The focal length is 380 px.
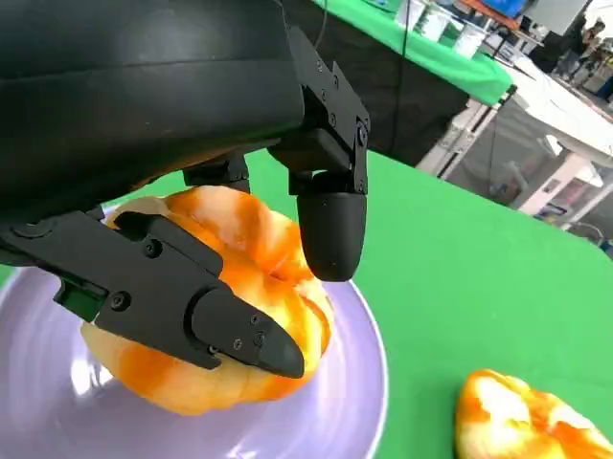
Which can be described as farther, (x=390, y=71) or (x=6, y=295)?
(x=390, y=71)

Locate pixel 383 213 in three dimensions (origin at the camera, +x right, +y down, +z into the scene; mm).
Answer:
(74, -18, 389)

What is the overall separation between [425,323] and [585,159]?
3.295 feet

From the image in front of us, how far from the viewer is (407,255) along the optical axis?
35.1 centimetres

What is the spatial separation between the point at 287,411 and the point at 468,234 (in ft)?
1.016

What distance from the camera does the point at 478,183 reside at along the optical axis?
2.302 metres

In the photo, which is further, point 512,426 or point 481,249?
point 481,249

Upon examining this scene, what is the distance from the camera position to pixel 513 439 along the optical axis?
199 millimetres

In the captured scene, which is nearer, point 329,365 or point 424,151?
point 329,365

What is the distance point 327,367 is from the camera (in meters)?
0.226

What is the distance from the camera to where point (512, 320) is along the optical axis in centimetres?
34.2

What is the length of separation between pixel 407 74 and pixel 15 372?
86.1 cm

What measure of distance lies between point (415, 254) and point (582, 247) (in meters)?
0.335

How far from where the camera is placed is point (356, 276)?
30.4 centimetres

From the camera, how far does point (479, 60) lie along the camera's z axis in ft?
2.791

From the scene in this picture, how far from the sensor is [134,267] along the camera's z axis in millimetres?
80

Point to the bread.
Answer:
(251, 279)

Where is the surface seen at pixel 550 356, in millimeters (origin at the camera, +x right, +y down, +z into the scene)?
(208, 110, 325)
